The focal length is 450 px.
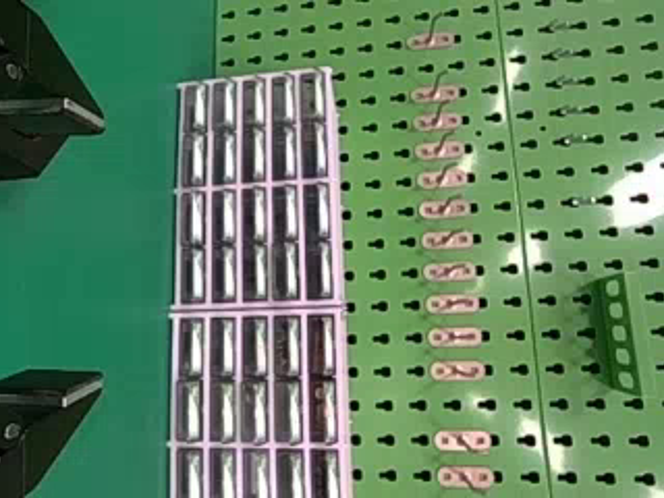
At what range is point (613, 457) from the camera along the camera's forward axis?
2.125 feet

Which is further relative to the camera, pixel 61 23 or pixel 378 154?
pixel 378 154

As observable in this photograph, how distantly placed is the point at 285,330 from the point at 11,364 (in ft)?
1.02

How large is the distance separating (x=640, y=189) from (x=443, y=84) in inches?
13.62

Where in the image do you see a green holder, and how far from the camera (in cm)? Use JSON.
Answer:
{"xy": [621, 333], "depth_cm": 64.1}

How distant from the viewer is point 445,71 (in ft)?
2.55

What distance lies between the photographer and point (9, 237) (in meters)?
0.32

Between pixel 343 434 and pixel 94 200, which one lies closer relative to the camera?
pixel 94 200

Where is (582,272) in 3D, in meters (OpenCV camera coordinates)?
(0.376, 0.036, 0.699)

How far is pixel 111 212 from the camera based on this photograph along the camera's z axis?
1.497ft

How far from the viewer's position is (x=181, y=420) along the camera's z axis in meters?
0.55

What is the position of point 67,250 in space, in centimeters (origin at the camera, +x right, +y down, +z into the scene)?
(-23.6, 0.1, 38.2)

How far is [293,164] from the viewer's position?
1.976 ft

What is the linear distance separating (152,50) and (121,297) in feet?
1.08

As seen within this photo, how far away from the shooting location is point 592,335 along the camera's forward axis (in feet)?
2.28

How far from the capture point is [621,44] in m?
0.76

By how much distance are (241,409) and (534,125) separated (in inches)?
24.62

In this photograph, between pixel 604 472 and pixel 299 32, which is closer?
pixel 604 472
